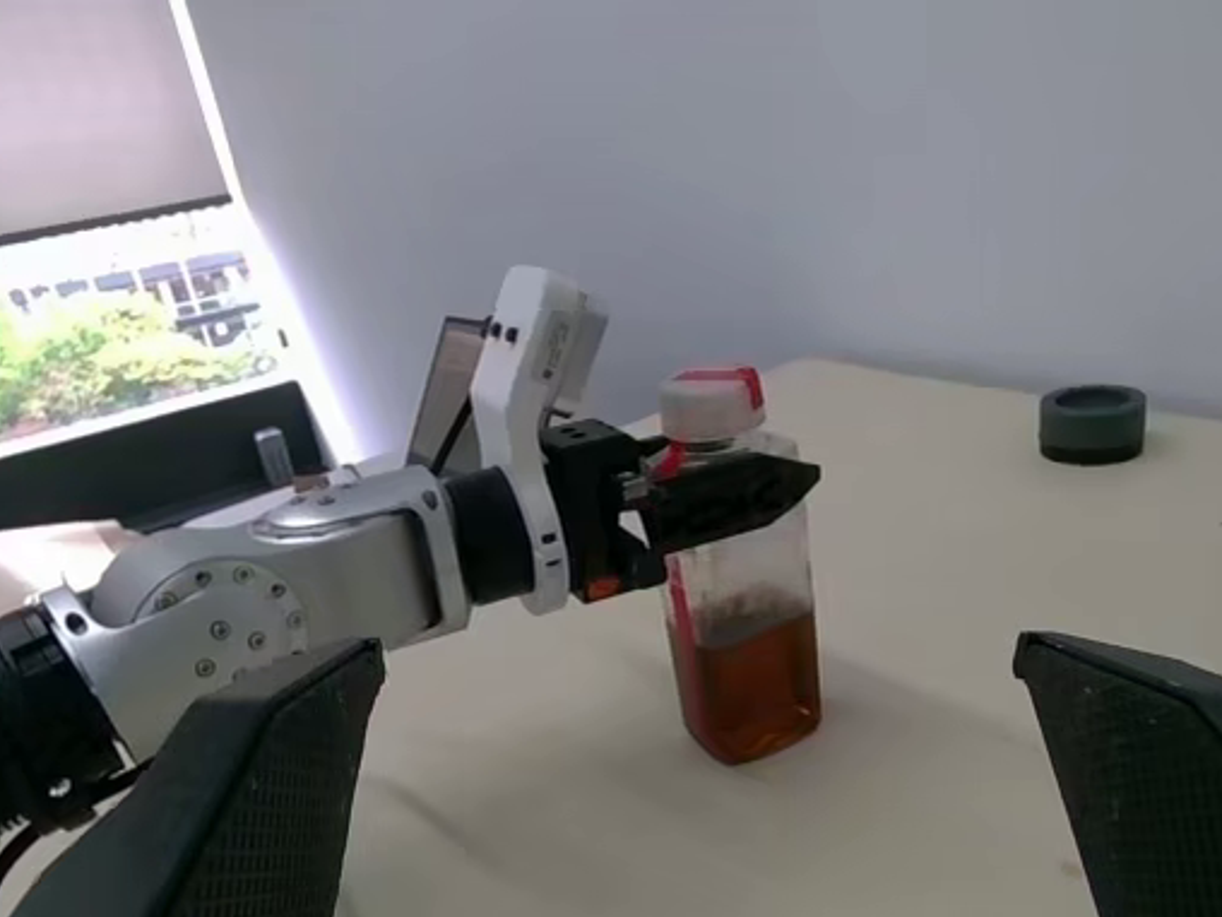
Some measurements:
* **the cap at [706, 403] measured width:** 4 centimeters.
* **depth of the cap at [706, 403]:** 35 centimeters.
